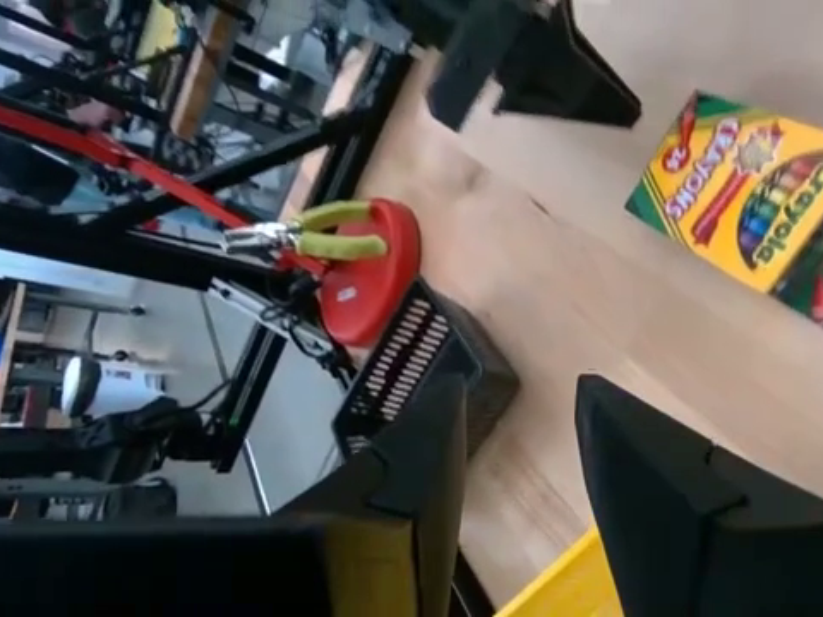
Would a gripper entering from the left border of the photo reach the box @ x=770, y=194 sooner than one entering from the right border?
no

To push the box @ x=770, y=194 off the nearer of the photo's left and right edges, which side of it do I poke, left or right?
left

